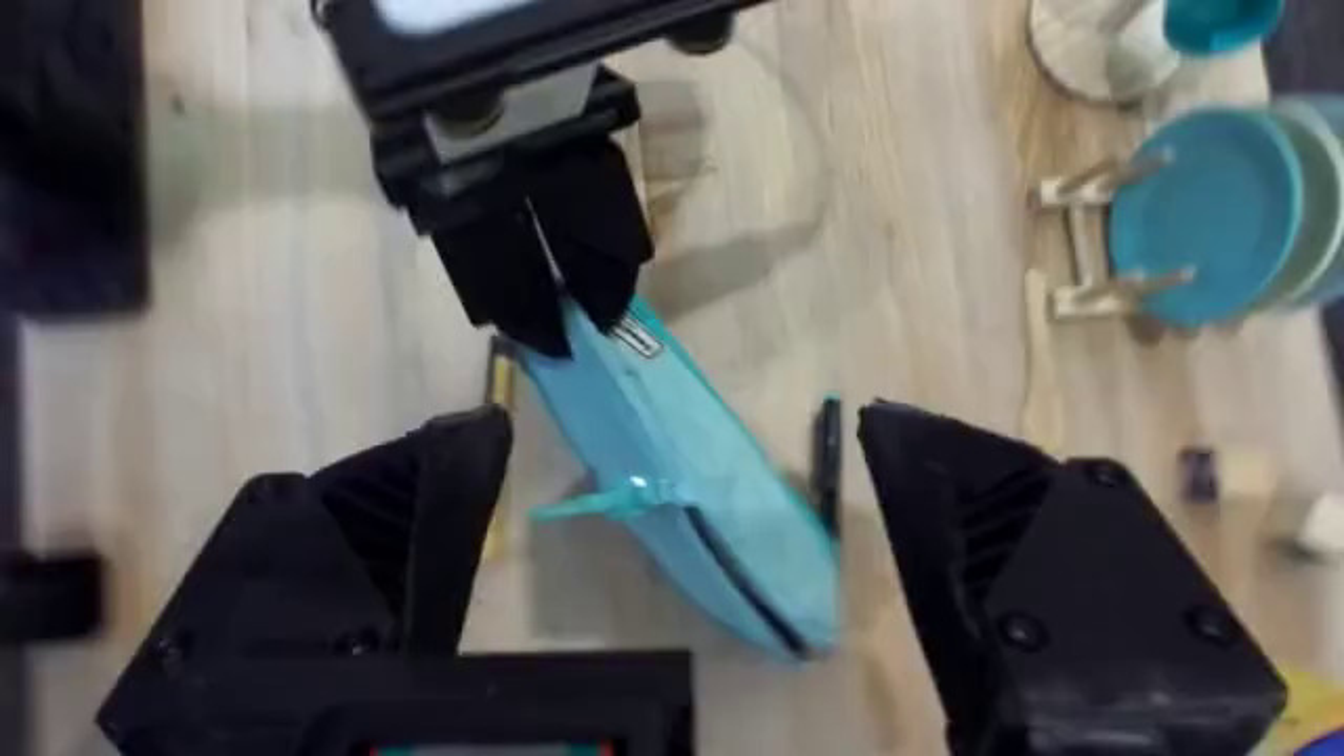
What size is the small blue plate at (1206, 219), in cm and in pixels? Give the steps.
Physical size ≈ 11.1 cm
Edge pixels: (1155, 315), (1261, 115)
Size in pixels = √((1261 − 1155)² + (315 − 115)²) = 226 px
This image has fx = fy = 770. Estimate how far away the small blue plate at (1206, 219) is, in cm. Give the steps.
Distance = focal length × physical size ÷ size in pixels = 770 × 11.1 ÷ 226 = 37.8 cm
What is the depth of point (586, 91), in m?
0.270
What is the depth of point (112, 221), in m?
0.434
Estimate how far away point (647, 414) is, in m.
0.358
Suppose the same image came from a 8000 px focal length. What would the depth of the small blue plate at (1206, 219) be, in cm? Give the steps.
Distance = focal length × physical size ÷ size in pixels = 8000 × 11.1 ÷ 226 = 392.9 cm
